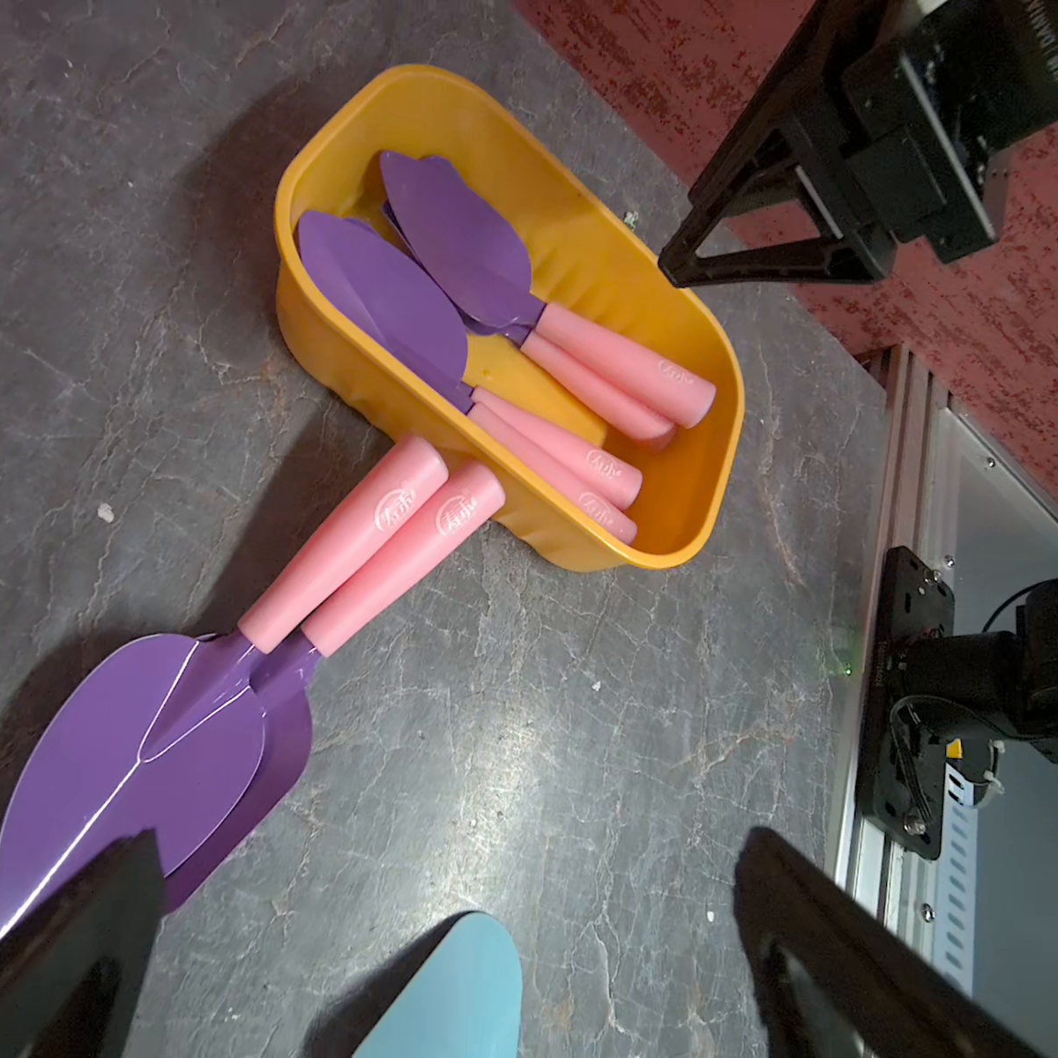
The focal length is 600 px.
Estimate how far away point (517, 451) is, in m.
0.30
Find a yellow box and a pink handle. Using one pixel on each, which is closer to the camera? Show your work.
Yellow box: pixel (423, 112), depth ~ 30.4 cm
Pink handle: pixel (411, 472), depth ~ 24.1 cm
Depths: 24.1 < 30.4
Closer: pink handle
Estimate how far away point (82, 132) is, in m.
0.28
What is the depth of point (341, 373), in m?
0.27
